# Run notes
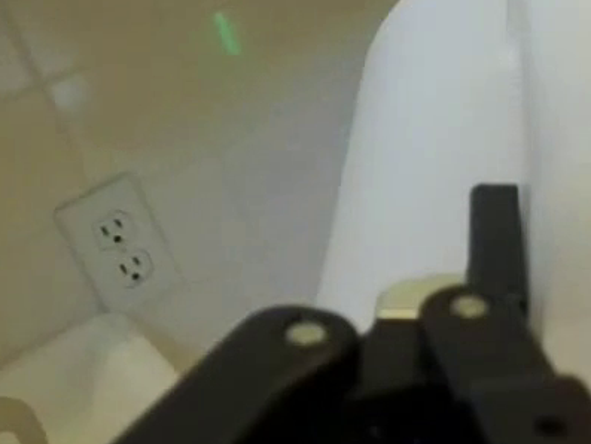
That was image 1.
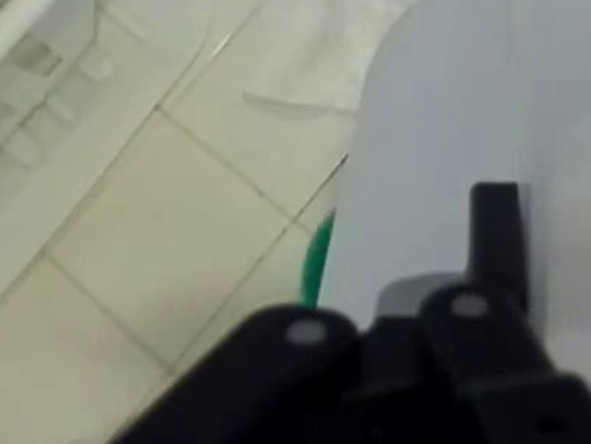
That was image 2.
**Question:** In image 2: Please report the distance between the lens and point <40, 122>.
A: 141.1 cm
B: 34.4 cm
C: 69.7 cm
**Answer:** C

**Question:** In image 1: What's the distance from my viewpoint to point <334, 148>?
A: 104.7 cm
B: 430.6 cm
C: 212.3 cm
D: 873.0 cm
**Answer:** A

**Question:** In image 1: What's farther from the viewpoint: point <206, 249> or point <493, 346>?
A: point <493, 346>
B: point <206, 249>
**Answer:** B

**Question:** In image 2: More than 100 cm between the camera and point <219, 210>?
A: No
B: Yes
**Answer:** A

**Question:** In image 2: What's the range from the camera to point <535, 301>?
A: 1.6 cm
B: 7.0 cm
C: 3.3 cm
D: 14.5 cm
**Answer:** D

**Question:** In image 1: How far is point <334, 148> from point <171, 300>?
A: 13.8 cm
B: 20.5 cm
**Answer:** B

